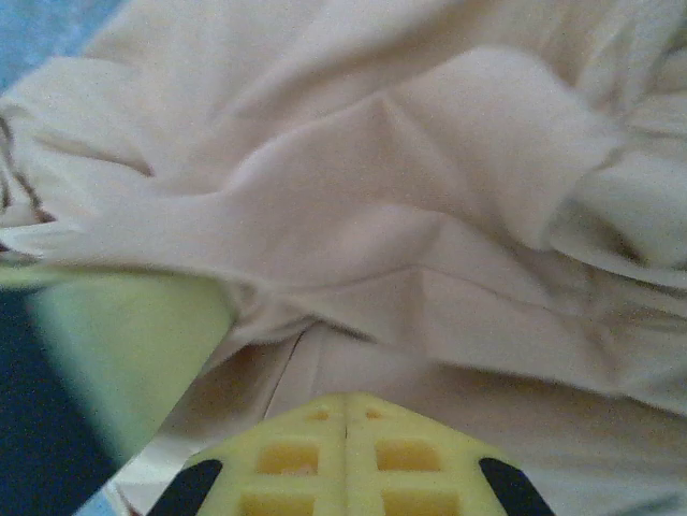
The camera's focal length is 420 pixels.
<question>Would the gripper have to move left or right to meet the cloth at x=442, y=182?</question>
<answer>My answer: right.</answer>
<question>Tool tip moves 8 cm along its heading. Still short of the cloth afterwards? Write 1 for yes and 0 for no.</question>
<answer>0</answer>
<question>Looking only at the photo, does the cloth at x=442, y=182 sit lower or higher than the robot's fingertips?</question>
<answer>In the photo, the cloth at x=442, y=182 appears higher than the robot's fingertips.</answer>
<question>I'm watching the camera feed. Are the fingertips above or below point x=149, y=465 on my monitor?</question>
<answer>The fingertips appear above point x=149, y=465 in the 2D image.</answer>
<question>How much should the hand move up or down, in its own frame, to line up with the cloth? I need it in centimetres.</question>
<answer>Go 3.9 cm up.</answer>
